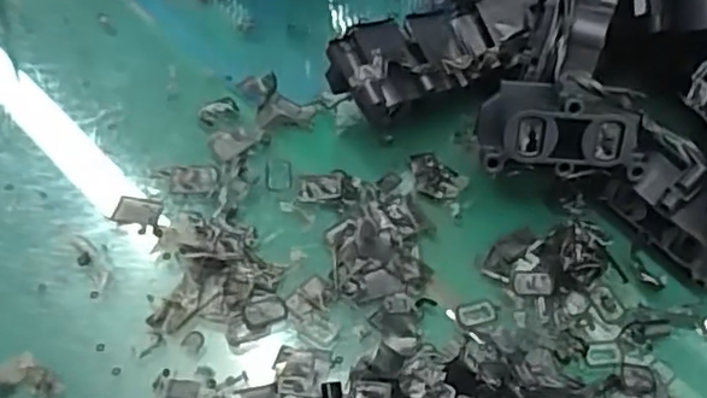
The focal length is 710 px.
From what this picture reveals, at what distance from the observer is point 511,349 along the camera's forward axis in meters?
0.397

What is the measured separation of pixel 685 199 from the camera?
0.411 meters

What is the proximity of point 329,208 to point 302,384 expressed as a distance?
11.9 cm

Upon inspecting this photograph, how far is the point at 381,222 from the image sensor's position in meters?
0.442

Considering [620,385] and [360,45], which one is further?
[360,45]

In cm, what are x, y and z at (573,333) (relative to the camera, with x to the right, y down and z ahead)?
(13.1, 8.0, 40.4)

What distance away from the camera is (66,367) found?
15.36 inches

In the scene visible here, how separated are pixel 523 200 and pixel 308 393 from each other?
19.4cm

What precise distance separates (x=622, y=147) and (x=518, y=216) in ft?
0.264

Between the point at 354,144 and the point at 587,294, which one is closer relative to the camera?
the point at 587,294

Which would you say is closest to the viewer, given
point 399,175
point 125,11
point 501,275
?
point 501,275

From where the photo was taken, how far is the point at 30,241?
43.6cm

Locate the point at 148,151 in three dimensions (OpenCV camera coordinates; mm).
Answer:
(-131, -29, 480)

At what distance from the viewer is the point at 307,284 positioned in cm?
42.2

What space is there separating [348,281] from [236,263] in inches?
2.62

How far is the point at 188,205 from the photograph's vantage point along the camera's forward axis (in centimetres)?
45.4

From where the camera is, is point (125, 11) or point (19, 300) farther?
point (125, 11)

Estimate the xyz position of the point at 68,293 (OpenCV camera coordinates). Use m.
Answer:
(-0.161, 0.055, 0.416)

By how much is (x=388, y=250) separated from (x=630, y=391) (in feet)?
0.540

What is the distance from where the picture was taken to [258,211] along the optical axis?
1.490 feet

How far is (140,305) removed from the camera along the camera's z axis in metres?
0.413

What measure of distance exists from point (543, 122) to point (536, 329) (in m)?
0.122

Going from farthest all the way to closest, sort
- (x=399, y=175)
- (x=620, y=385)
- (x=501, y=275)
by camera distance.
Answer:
(x=399, y=175) → (x=501, y=275) → (x=620, y=385)
